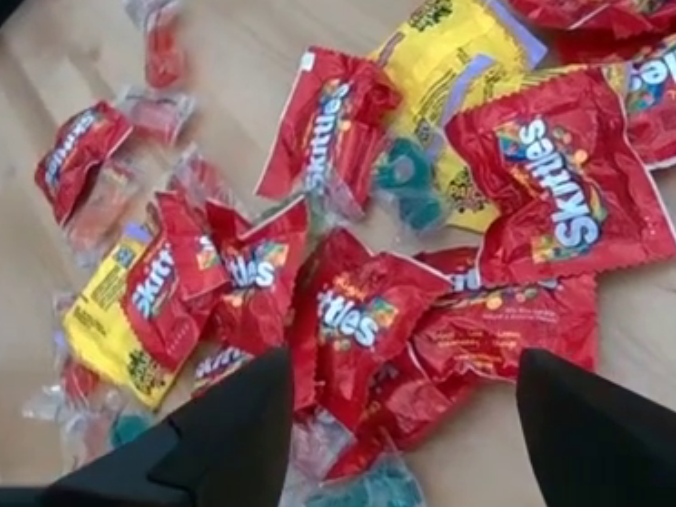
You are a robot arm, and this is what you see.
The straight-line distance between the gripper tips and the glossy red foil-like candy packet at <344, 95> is 0.211m.
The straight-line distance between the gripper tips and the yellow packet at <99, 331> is 0.245m.
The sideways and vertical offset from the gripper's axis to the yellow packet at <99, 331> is 0.144m to the left and 0.085m down.
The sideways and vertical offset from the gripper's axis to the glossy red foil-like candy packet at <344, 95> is 0.015m to the left and 0.032m up.
